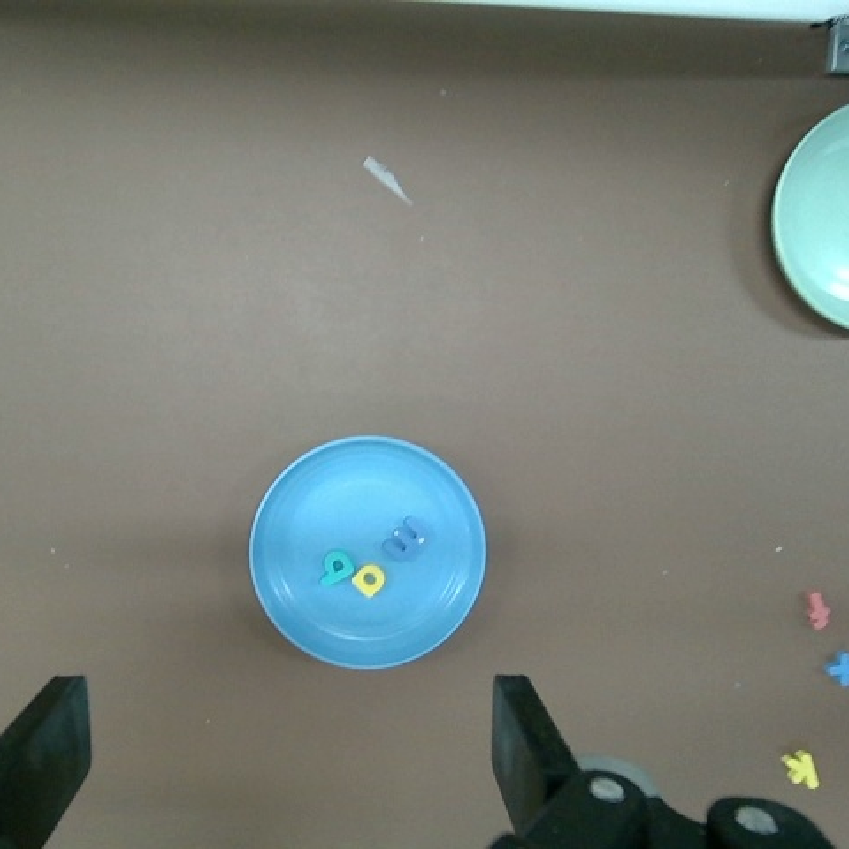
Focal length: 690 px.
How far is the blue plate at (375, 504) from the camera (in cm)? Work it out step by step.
Physical span ≈ 19.7 cm
Edges: (250, 552), (485, 552)
Span in pixels = 485 − 250 = 235 px
Distance from the camera = focal length × physical span / span in pixels = 690 × 19.7 / 235 = 57.8 cm
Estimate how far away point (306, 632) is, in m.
0.581
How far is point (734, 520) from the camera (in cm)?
60.6
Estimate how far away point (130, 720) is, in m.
0.598
